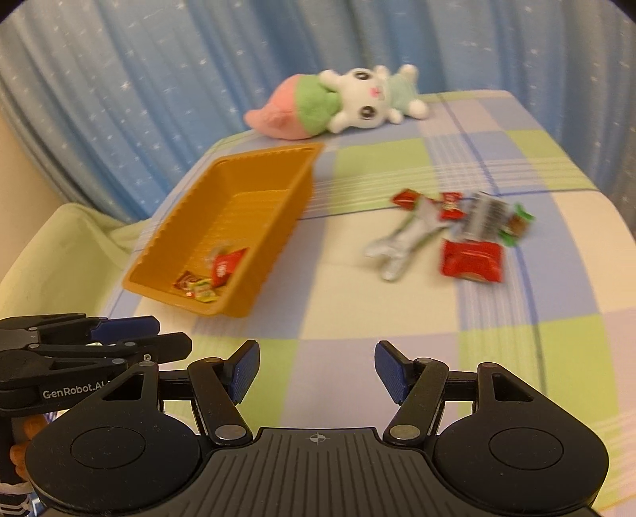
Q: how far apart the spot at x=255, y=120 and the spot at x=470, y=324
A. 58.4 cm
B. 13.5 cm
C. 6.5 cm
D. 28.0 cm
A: A
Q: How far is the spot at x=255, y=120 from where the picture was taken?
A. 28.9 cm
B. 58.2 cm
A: B
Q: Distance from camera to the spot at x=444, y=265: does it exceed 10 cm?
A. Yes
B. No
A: A
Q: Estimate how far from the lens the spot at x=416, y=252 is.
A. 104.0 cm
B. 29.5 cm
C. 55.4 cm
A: B
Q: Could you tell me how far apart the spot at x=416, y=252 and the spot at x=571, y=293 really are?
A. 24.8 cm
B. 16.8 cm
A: B
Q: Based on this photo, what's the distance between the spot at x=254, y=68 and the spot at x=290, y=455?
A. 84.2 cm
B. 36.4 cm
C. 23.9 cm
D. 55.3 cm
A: A
